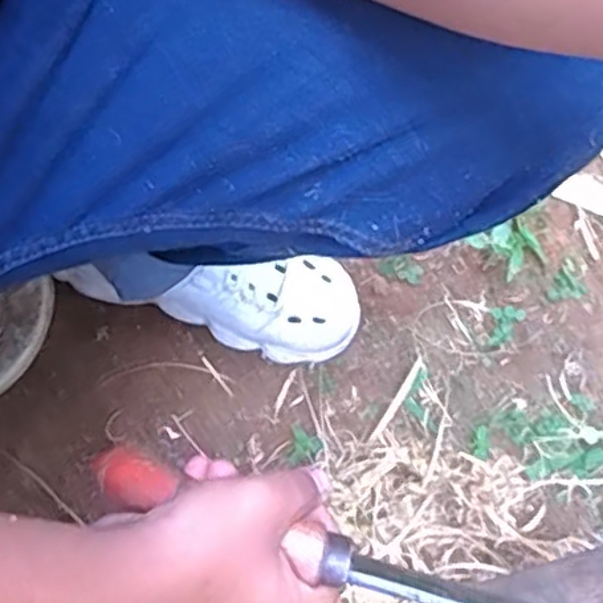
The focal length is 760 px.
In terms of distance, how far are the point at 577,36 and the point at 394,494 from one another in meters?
0.460

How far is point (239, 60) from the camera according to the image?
0.306 m

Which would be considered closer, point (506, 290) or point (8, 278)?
point (8, 278)

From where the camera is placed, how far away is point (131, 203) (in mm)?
347

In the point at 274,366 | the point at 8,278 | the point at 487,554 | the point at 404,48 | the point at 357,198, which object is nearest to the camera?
the point at 404,48

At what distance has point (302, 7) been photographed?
0.296 metres

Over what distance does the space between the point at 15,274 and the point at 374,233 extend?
0.178m

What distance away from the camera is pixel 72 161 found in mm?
332

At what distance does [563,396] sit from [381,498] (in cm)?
18.1

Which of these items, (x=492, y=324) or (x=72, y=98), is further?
(x=492, y=324)

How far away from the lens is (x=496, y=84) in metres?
0.293

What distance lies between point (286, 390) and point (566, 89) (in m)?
0.426

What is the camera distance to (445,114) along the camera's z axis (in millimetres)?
302

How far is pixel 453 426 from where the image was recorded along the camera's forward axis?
0.660 metres

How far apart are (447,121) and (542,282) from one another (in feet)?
1.420

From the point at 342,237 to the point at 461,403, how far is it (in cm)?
36.0

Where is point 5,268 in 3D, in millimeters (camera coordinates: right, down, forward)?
(-145, -16, 362)

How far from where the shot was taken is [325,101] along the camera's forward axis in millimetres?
306

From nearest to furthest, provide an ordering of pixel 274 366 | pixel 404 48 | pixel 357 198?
pixel 404 48 < pixel 357 198 < pixel 274 366

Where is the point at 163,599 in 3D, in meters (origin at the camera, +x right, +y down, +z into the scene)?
(-0.057, 0.120, 0.315)

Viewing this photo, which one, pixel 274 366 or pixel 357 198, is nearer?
pixel 357 198

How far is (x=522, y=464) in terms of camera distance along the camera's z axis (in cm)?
64.7

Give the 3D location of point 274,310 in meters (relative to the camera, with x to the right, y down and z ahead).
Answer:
(-0.023, 0.007, 0.636)
